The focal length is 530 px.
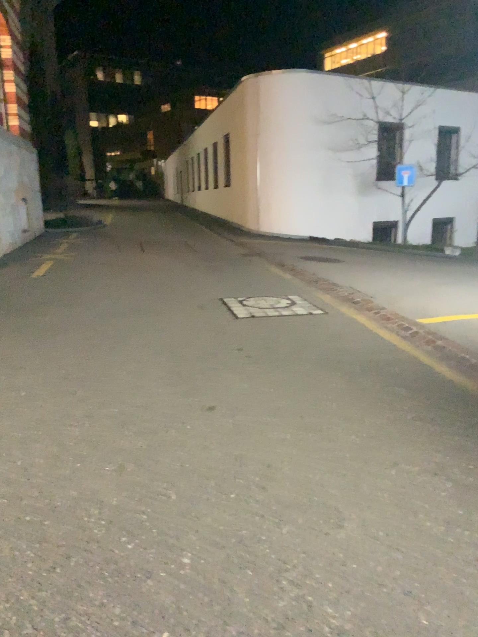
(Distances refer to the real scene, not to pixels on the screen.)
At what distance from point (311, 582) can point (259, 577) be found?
20 cm

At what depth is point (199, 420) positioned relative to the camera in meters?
3.32

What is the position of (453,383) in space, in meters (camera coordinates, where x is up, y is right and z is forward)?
(-0.55, 1.64, 4.02)

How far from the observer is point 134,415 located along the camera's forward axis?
3.37 metres

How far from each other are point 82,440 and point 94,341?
72.4 inches

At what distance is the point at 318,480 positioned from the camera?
2662 millimetres

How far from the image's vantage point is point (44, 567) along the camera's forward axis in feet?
6.68

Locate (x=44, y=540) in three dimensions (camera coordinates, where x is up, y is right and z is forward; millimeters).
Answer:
(-952, -804, 2193)

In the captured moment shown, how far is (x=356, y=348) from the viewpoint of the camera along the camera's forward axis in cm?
472

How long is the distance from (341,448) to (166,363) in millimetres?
1790

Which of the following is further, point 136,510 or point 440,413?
point 440,413

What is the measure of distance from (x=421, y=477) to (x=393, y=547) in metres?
0.61

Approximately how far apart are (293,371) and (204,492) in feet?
5.88

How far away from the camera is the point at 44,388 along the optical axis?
149 inches

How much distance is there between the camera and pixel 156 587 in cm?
195

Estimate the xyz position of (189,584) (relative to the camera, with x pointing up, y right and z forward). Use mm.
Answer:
(-1020, -182, 1966)

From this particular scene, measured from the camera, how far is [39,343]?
468cm

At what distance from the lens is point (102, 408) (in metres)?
3.47

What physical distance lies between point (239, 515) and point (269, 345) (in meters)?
2.46
